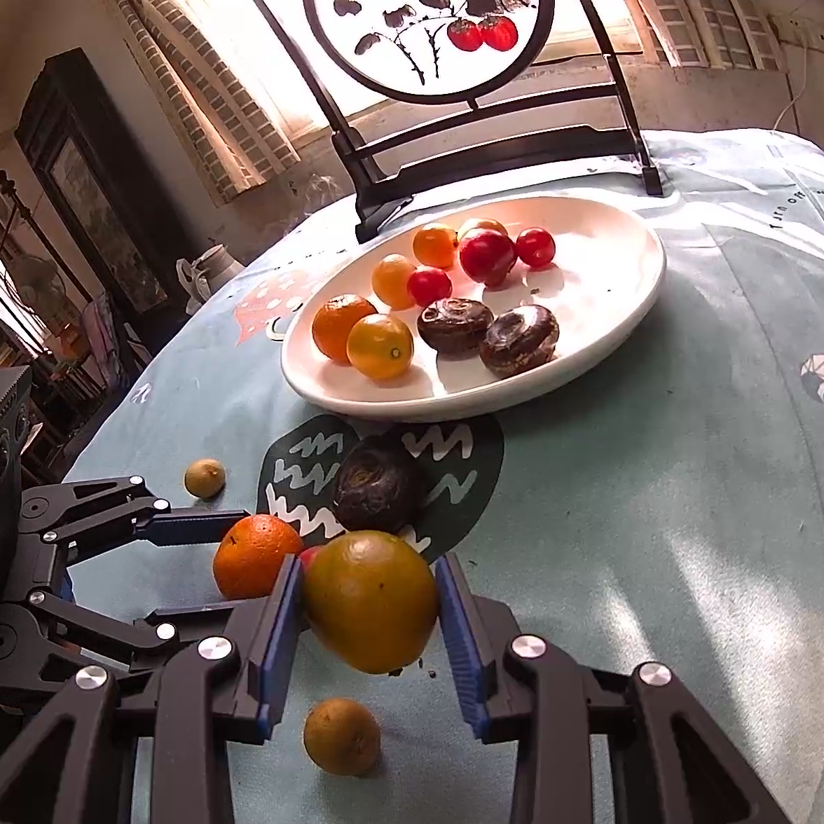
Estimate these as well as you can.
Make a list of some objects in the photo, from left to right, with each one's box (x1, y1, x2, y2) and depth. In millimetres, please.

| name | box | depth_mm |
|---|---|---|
| dark wooden cabinet | [15, 48, 206, 354] | 1093 |
| white ceramic jug | [176, 245, 245, 315] | 1016 |
| small brown round fruit | [184, 458, 226, 499] | 263 |
| black chair | [254, 0, 663, 242] | 485 |
| white plate | [281, 195, 666, 421] | 226 |
| small brown round fruit | [303, 698, 380, 776] | 114 |
| yellow-orange tomato | [312, 295, 378, 366] | 265 |
| yellow-orange tomato | [347, 315, 413, 380] | 226 |
| yellow-orange tomato | [371, 254, 416, 310] | 289 |
| red cherry tomato | [407, 266, 453, 307] | 270 |
| yellow-orange tomato | [413, 224, 458, 270] | 305 |
| dark brown mushroom | [418, 298, 493, 355] | 221 |
| dark brown mushroom | [479, 304, 560, 378] | 184 |
| red cherry tomato | [515, 227, 556, 269] | 251 |

